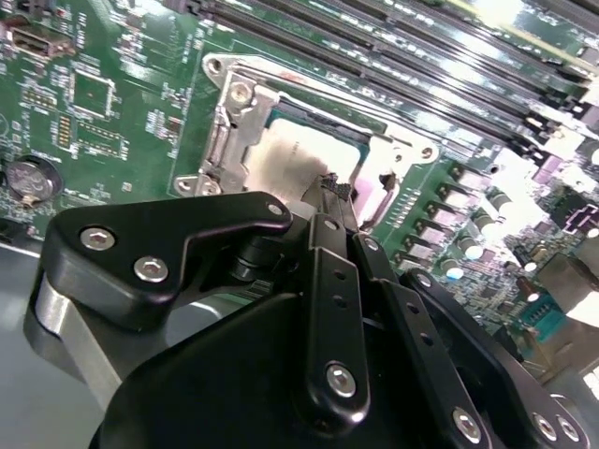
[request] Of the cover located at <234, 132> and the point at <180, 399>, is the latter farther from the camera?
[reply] No.
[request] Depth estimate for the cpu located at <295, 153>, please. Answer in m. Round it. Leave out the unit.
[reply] 0.15
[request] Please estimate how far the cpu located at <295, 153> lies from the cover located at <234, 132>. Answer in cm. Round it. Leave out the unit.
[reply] 3
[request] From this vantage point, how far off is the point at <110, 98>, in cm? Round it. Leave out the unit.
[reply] 15
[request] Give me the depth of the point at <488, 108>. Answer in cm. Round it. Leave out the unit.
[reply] 15
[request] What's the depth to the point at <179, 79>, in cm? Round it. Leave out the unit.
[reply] 15
